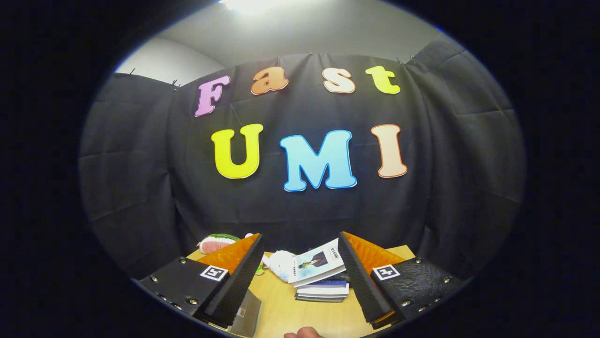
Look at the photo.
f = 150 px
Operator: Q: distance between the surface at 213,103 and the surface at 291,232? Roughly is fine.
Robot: About 1080 mm.
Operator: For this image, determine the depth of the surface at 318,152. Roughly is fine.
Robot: About 754 mm.
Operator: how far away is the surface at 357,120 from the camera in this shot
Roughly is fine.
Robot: About 723 mm.
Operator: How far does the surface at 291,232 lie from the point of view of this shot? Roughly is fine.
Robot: About 783 mm.
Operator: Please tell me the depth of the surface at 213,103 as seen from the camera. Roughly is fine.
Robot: About 818 mm.
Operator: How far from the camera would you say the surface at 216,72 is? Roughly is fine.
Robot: About 812 mm.
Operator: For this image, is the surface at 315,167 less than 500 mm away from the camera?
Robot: No.
